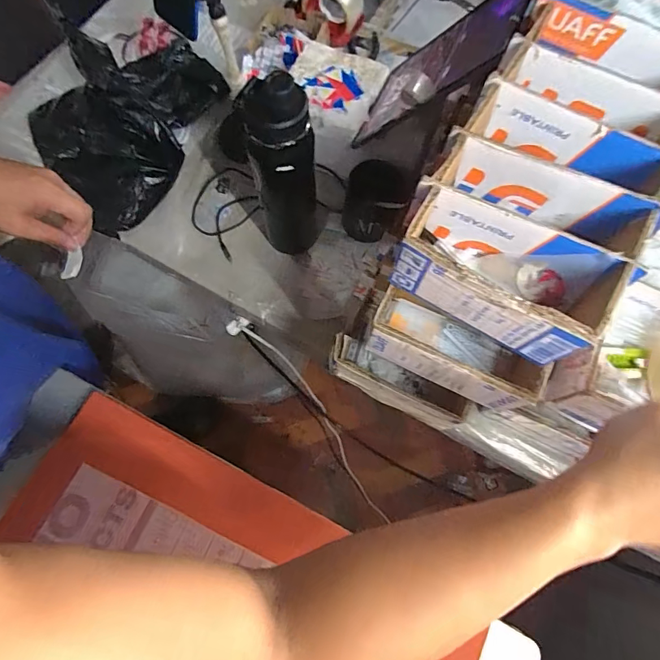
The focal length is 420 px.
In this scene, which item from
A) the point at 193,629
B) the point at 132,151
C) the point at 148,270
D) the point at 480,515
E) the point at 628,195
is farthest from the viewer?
the point at 148,270

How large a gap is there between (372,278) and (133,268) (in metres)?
0.77

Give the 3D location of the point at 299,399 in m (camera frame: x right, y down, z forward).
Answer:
(-0.098, 0.224, 1.357)

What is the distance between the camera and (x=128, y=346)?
1.00 meters

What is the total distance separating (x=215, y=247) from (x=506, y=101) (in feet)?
1.47

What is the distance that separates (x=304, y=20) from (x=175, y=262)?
0.50 meters

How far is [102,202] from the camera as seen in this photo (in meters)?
0.66

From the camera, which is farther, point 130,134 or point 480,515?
point 130,134

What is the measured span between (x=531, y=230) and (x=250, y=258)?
17.09 inches

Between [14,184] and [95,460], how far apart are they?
0.930ft

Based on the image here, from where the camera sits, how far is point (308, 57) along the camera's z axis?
633mm

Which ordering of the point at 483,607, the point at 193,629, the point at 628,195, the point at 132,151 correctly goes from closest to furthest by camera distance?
1. the point at 193,629
2. the point at 483,607
3. the point at 628,195
4. the point at 132,151

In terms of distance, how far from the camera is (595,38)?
39.5 centimetres

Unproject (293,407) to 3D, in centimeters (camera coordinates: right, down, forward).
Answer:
(-11.8, 25.0, 134.7)

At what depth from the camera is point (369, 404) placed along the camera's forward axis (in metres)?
1.37

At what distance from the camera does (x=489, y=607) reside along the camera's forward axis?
246 millimetres

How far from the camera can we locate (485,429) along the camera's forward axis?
0.57 meters

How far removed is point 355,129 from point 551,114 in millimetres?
306

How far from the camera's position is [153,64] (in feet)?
2.38

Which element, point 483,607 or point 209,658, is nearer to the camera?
point 209,658

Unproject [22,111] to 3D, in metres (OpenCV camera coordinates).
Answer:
(-0.535, -0.380, 0.724)

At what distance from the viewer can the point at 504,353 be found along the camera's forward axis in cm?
42.2

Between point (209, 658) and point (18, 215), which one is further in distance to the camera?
point (18, 215)
